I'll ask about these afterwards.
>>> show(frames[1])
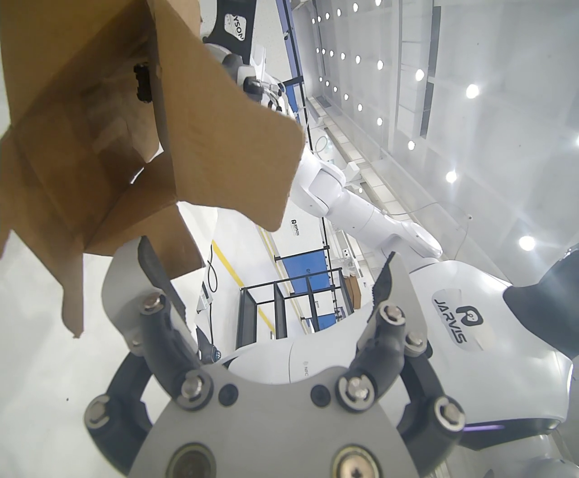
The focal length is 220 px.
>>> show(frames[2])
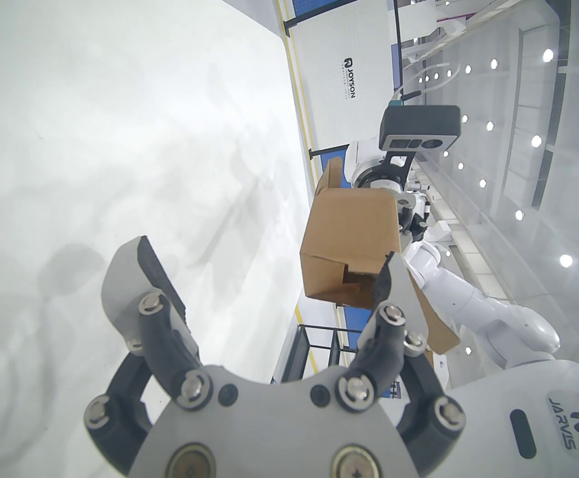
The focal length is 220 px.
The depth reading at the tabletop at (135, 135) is 0.17 m.
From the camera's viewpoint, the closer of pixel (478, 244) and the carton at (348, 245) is the carton at (348, 245).
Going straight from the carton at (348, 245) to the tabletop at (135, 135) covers 0.20 m.
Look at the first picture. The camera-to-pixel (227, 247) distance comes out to 2.35 m.
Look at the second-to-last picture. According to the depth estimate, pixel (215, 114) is 0.06 m from the camera.
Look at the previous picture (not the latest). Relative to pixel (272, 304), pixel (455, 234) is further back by 0.85 m.
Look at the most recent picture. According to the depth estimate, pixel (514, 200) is 3.81 m from the camera.
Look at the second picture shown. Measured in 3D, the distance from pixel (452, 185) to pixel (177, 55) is 7.23 m.
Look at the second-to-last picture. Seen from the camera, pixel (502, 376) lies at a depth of 0.26 m.
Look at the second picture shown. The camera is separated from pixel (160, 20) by 0.19 m.
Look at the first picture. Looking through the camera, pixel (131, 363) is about 0.08 m away.
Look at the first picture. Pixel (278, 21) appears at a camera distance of 2.07 m.
